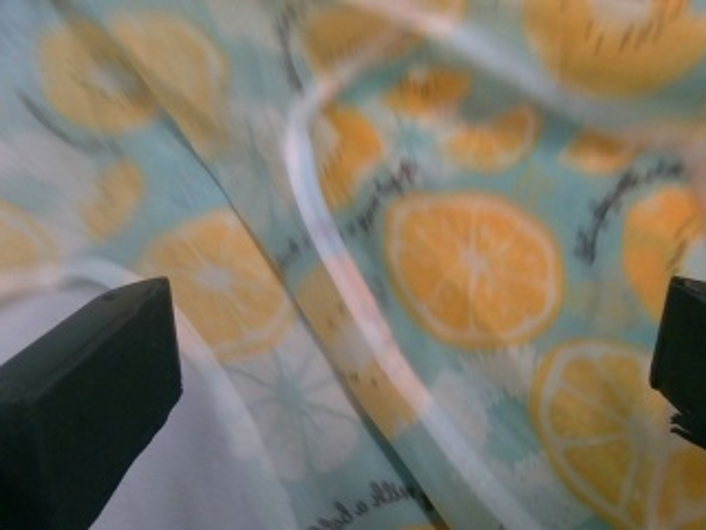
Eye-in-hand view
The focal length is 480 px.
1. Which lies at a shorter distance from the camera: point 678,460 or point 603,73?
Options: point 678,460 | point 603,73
point 678,460
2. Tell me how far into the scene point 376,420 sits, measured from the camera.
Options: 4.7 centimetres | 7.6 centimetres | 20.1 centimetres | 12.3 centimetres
12.3 centimetres
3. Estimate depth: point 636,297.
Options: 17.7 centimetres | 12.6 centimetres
12.6 centimetres
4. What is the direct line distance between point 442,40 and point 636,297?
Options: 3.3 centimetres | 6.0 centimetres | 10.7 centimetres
10.7 centimetres
